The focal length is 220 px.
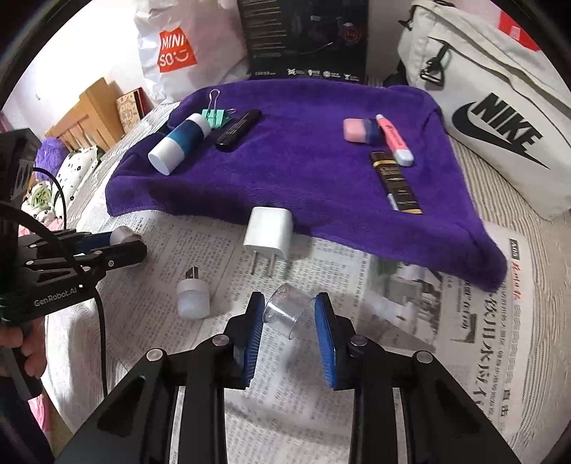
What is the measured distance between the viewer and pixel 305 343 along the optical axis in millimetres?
124

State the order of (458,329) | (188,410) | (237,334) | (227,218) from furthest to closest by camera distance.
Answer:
(227,218) → (458,329) → (237,334) → (188,410)

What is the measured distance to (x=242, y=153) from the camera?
0.21m

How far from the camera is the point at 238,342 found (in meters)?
0.07

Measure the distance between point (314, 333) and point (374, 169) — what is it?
14.7 cm

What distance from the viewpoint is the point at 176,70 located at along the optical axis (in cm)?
25.5

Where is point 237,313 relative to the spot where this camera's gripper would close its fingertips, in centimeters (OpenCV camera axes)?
(-3.6, 1.1, 0.8)

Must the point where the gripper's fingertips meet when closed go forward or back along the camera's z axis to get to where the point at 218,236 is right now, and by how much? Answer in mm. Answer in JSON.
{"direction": "forward", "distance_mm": 40}

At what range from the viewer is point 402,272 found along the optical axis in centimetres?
14.0

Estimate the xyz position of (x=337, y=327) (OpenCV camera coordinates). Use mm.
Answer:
(19, 34, 82)

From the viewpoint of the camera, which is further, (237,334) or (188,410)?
(237,334)

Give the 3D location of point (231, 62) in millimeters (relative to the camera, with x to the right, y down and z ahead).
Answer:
(-106, -327, 288)

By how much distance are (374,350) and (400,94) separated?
282 mm

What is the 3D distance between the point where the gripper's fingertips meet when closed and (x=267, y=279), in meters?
0.03

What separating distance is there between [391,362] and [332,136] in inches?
8.36

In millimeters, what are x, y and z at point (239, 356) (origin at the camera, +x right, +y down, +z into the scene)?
(-17, 39, 67)

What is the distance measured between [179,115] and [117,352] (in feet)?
0.93

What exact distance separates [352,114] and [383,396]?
10.77 inches

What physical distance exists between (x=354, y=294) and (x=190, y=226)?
14.4 centimetres

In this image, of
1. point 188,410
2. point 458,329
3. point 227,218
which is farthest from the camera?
point 227,218

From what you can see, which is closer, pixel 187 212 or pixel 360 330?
pixel 360 330

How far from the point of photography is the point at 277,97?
249mm

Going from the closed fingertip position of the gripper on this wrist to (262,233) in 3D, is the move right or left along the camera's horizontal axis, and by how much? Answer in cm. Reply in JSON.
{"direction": "left", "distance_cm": 1.8}

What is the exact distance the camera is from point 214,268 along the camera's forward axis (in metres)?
0.15

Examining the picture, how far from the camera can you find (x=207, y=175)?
0.20 meters

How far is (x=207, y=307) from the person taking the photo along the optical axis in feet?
0.42

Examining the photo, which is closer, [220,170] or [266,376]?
[266,376]
